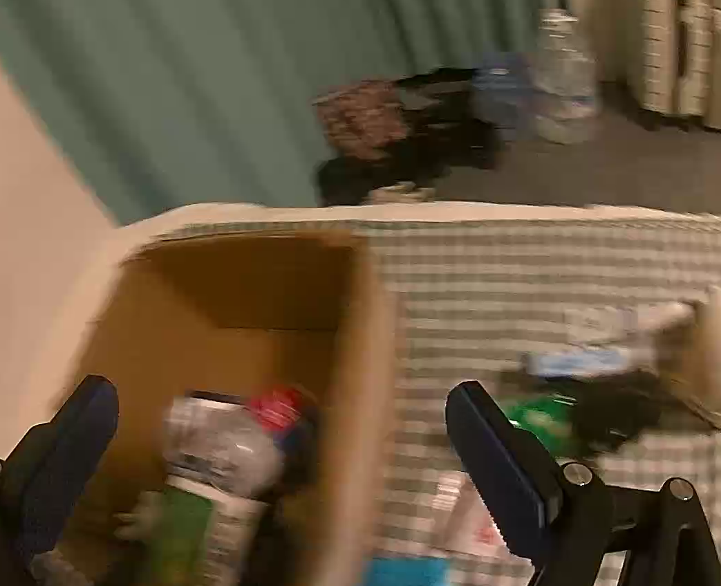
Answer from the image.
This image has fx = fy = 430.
<question>Estimate depth: pixel (629, 284). [mm]</question>
<answer>Approx. 311 millimeters.</answer>
<question>Compute the depth of pixel (617, 321) in camera coordinates. [mm]</question>
<answer>Approx. 297 millimeters.</answer>
<question>Pixel (612, 385) further away than pixel (556, 85)? Yes or no?</question>
<answer>No.</answer>
<question>what's the real distance pixel (332, 31) to pixel (612, 385)
[mm]</question>
<answer>Approx. 1586 millimeters.</answer>
